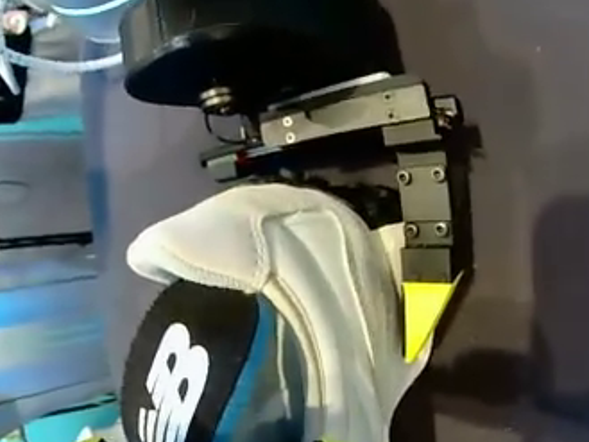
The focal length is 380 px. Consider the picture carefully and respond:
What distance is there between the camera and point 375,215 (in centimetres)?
16.2

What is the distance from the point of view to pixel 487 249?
157 mm

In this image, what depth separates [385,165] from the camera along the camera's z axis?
0.190 metres

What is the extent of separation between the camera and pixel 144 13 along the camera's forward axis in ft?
0.329

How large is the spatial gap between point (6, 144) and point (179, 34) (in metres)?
2.411

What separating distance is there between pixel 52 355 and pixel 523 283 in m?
0.767

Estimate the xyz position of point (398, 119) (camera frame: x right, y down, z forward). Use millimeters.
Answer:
(38, -38, 130)

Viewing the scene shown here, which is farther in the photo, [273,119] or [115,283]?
[115,283]

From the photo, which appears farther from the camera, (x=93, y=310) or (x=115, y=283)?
(x=93, y=310)

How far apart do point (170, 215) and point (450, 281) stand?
0.254 m

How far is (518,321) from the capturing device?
145 mm

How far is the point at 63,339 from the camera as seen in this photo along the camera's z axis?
62.0 centimetres

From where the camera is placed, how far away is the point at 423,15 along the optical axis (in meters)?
0.170

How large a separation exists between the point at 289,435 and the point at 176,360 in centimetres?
4.4

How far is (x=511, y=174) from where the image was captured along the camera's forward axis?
15.0 centimetres

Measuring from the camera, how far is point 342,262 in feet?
0.428

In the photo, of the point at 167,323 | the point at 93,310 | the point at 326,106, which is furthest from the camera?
the point at 93,310

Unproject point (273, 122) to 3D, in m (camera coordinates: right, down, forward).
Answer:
(-0.008, -0.043, 0.161)

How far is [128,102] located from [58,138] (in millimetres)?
2183

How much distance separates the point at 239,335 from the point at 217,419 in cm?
2.5

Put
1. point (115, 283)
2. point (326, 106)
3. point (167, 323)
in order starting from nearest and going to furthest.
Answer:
1. point (167, 323)
2. point (326, 106)
3. point (115, 283)

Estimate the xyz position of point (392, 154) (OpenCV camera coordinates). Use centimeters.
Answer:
(5.1, -3.5, 18.7)

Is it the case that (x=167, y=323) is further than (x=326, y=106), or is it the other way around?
(x=326, y=106)
